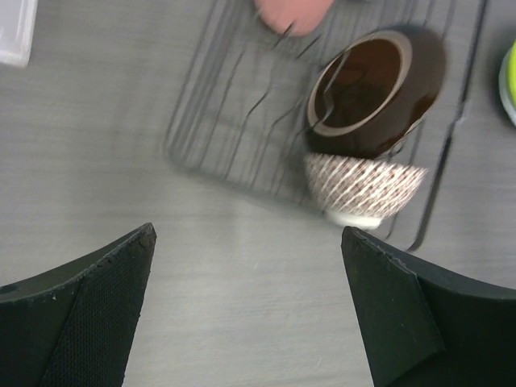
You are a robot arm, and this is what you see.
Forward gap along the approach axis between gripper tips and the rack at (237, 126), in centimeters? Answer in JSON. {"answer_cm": 21.4}
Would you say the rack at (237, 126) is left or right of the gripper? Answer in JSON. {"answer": "left"}
